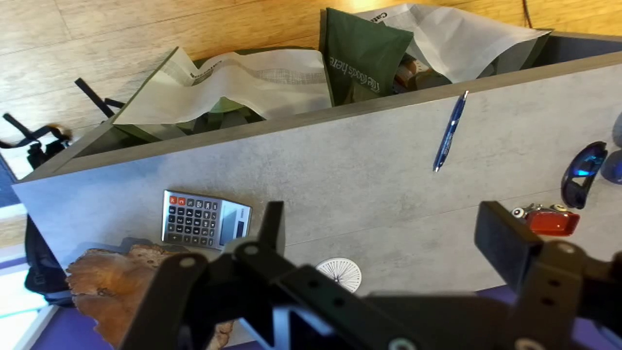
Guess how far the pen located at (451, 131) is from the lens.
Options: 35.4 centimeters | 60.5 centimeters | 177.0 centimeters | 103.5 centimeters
60.5 centimeters
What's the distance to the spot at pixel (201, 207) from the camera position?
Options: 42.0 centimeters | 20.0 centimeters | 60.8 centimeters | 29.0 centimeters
60.8 centimeters
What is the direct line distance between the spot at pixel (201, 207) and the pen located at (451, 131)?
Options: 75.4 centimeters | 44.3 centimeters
44.3 centimeters
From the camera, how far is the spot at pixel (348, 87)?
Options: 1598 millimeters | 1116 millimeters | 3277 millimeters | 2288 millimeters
1116 millimeters
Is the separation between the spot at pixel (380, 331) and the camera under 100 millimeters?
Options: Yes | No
Yes
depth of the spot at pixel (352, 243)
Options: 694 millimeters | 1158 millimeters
694 millimeters
